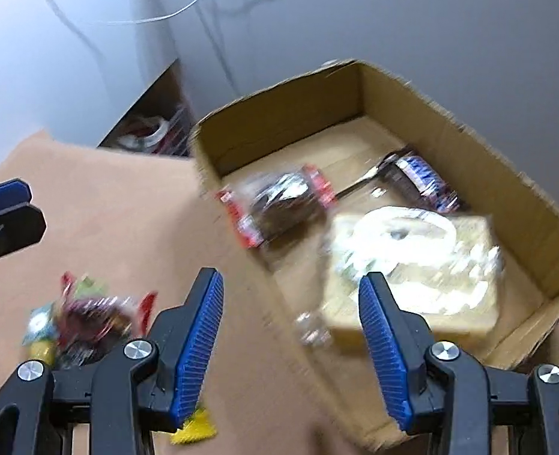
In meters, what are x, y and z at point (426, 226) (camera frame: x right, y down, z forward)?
(0.090, 0.001, 0.215)

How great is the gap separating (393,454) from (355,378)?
2.13 inches

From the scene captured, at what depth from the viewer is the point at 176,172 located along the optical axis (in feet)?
1.119

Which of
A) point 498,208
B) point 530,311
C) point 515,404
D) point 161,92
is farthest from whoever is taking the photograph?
point 161,92

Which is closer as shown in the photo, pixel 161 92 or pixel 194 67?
pixel 194 67

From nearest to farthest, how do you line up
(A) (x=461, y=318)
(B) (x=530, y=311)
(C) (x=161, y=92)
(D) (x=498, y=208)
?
(A) (x=461, y=318) < (B) (x=530, y=311) < (D) (x=498, y=208) < (C) (x=161, y=92)

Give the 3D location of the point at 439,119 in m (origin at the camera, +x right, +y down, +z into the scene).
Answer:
(0.118, -0.077, 0.245)

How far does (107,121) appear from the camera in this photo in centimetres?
62.3

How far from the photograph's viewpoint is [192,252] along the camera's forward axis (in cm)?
28.6

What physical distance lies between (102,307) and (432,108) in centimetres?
27.5

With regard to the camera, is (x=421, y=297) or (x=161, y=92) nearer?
(x=421, y=297)

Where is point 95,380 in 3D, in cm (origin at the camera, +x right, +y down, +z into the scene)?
(-3.9, 3.4, 6.8)

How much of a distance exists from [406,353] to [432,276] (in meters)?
0.128

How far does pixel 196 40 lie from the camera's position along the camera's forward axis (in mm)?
693

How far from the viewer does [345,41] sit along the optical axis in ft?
1.906

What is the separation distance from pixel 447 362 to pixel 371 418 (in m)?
0.142

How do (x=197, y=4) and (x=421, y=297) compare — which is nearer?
(x=421, y=297)

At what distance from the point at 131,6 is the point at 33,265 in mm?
532

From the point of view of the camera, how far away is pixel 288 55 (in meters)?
0.650

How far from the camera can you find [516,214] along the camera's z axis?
209mm

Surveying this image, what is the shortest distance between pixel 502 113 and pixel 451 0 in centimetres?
23.4

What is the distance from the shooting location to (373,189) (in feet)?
0.935

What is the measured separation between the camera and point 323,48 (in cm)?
61.0
